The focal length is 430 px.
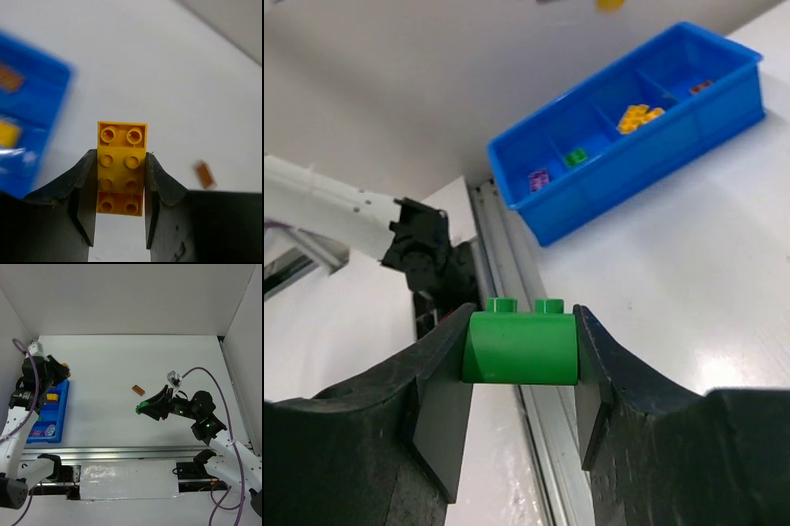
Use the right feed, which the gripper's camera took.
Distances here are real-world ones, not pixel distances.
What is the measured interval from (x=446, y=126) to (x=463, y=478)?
562 mm

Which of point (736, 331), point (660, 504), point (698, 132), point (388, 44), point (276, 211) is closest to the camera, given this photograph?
point (660, 504)

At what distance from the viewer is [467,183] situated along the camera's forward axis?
32.16 inches

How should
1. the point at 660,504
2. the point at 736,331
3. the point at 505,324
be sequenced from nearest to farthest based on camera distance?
the point at 660,504 → the point at 505,324 → the point at 736,331

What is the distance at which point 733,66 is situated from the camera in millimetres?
528

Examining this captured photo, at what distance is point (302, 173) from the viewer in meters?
0.457

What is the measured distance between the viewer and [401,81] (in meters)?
0.692

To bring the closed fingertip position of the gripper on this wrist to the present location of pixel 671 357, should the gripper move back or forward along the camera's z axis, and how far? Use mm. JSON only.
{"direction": "forward", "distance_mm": 251}

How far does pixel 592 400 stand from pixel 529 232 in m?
0.546

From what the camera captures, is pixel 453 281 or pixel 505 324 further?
pixel 453 281

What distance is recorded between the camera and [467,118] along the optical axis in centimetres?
75.1

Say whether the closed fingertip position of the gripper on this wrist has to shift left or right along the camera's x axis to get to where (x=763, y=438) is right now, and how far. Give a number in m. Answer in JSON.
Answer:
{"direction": "right", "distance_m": 0.018}

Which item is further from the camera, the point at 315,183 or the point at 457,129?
the point at 457,129

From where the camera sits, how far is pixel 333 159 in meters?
0.750

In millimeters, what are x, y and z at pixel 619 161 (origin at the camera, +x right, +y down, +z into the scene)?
(113, -124, 521)

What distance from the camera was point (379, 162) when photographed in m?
0.769

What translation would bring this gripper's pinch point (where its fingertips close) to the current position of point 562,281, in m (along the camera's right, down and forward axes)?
(0.045, 0.006, 0.382)

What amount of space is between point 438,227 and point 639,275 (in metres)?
0.244

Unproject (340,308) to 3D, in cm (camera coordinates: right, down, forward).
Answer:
(-32.0, 7.8, 74.7)

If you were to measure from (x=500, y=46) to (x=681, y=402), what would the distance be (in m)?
0.727

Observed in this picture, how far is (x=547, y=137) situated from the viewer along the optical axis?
2.235 feet

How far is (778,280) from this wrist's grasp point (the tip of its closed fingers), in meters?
0.342

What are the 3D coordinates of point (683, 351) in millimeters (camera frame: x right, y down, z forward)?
(147, 83, 399)

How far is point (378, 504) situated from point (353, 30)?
0.724 meters

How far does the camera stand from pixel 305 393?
0.646 metres

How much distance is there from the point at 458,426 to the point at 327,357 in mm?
638

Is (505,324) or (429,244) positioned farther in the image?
(429,244)
